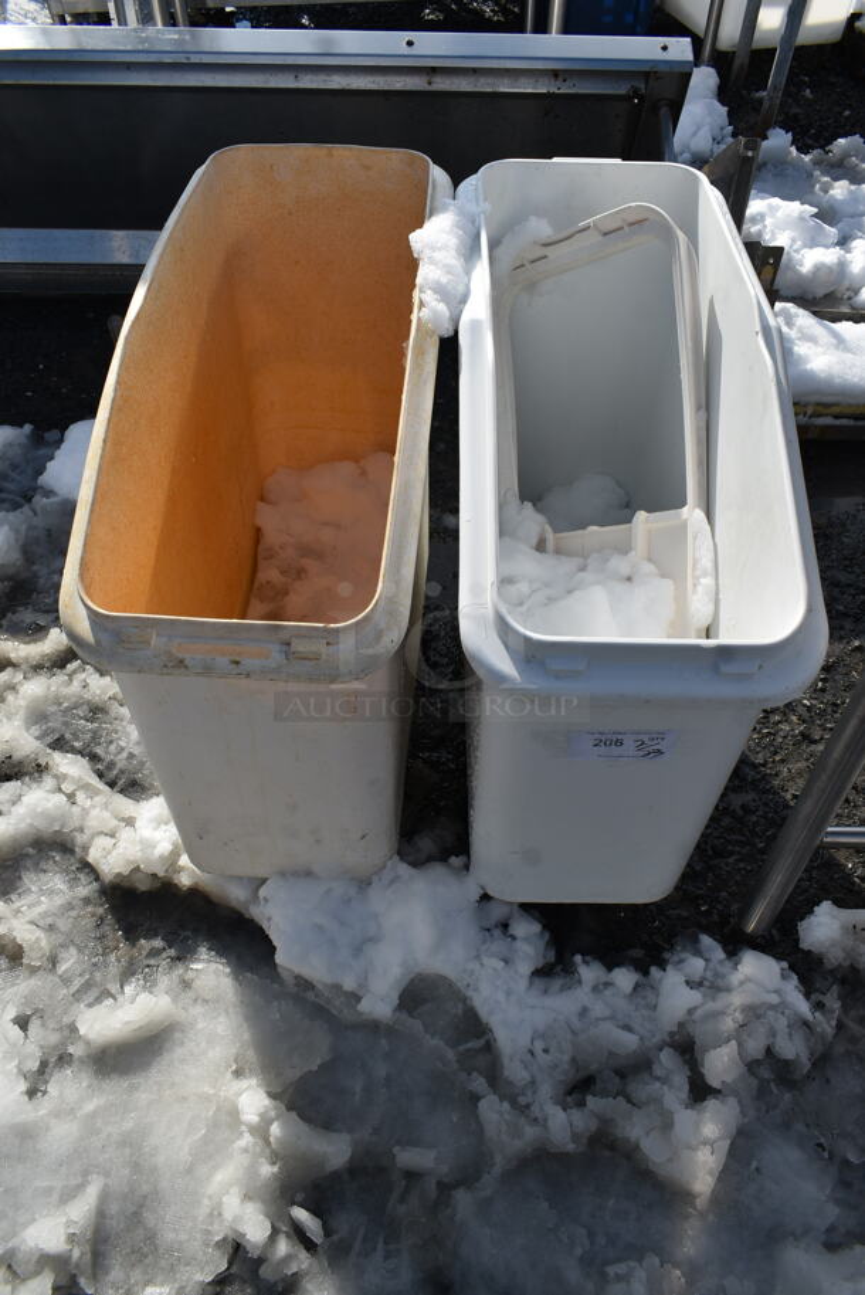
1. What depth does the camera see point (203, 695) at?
Somewhere near 1.2 m.
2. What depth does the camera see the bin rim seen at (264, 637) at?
Somewhere near 1.1 m.
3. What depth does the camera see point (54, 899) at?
Somewhere near 1.5 m.
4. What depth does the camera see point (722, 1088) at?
Somewhere near 1.3 m.
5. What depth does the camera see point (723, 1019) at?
Somewhere near 1.3 m.
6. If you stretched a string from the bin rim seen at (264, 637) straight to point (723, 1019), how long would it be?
Approximately 0.6 m.
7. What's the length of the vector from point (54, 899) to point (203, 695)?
Roughly 0.4 m in a straight line.
